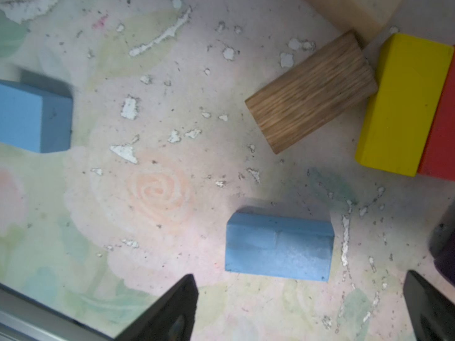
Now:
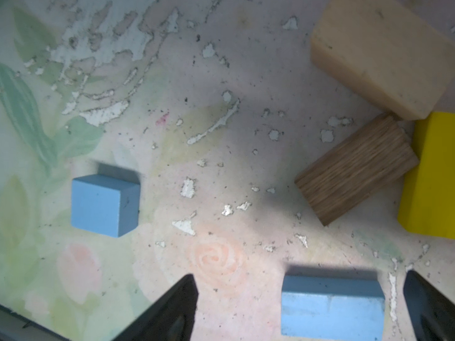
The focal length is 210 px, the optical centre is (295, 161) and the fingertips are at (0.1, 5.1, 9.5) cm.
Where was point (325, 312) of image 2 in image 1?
[272, 248]
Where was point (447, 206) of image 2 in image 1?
[403, 139]
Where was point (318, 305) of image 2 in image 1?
[265, 240]
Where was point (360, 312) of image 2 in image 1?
[308, 249]
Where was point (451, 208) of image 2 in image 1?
[406, 141]
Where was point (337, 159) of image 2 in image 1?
[293, 78]
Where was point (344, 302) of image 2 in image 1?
[293, 238]
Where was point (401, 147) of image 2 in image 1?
[360, 69]
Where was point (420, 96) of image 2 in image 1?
out of view
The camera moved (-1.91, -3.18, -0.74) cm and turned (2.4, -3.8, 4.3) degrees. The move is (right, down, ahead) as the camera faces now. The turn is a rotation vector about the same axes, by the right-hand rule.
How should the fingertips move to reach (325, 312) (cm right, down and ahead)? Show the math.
Same point in image 1: (272, 248)
Lens distortion: small, but non-square pixels can throw off triangulation
Estimated depth ≈ 12.3 cm
Right of the camera ≈ 1.7 cm
Down from the camera ≈ 8.2 cm
From the fingertips = (right, down, depth) − fingertips = (1.7, 8.2, 12.3) − (0.1, 5.1, 9.5) = (1.6, 3.1, 2.8) cm
Is that point where the fingertips would close? no
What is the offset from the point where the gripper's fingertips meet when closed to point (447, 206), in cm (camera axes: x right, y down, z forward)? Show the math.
Same point in image 1: (403, 139)
Lens distortion: small
With the camera's turn undone = (403, 139) rotated by (-2.4, 3.8, -4.3) degrees = (419, 138)
Disparity in y = 138 − 206 = -68 px
Pixels from centre = 138 − 161 = -23 px
Depth = (focal length × move down − pixels from centre × move ahead) / disparity = (210 × (-3.18) − (-23) × (-0.74)) / (-68) = (-667.8 − 17.02) / (-68) = -684.82 / (-68) = 10.1 cm
Right of the camera ≈ 7.3 cm
Down from the camera ≈ 2.0 cm
From the fingertips = (right, down, depth) − fingertips = (7.3, 2.0, 10.1) − (0.1, 5.1, 9.5) = (7.2, -3.1, 0.6) cm
Is that point where the fingertips would close? no
